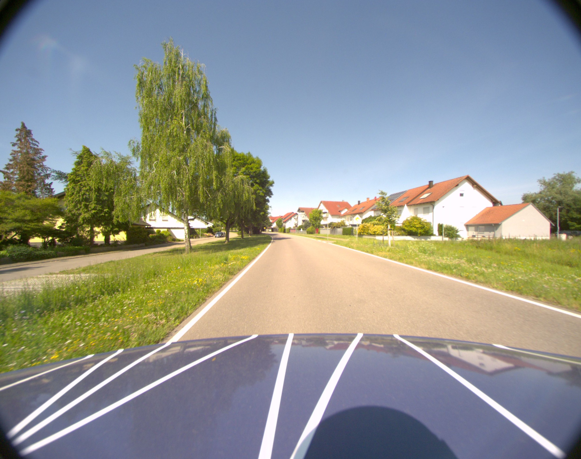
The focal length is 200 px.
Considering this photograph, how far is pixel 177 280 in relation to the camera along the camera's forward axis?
652 centimetres

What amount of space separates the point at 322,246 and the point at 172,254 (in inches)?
541

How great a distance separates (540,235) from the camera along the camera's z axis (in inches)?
1153

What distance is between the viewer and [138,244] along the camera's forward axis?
27.5 m

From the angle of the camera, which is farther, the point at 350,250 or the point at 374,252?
the point at 350,250

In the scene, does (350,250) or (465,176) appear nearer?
(350,250)

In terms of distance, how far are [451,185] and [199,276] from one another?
41.3 metres

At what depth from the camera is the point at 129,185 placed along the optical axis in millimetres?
15544

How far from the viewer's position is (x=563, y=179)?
45.5 m

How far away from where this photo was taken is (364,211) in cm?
5455

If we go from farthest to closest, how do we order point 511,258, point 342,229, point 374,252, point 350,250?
point 342,229 → point 511,258 → point 350,250 → point 374,252

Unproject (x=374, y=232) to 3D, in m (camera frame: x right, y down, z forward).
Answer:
(12.55, 0.05, 30.90)

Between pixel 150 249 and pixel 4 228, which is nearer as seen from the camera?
pixel 4 228

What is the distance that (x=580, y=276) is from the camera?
1306cm

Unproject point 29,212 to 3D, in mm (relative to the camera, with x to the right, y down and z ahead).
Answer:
(-21797, -1577, 16974)

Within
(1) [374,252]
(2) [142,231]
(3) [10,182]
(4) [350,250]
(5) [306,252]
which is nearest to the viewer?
(1) [374,252]

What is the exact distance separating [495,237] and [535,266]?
1255cm

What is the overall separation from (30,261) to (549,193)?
8166cm

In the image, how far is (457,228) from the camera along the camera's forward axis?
97.2 feet

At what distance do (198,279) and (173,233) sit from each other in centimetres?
4539

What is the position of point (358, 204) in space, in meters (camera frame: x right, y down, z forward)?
(22.83, -9.28, 70.23)

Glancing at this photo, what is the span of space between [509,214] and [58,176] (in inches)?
2296

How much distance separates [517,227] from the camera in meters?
29.3
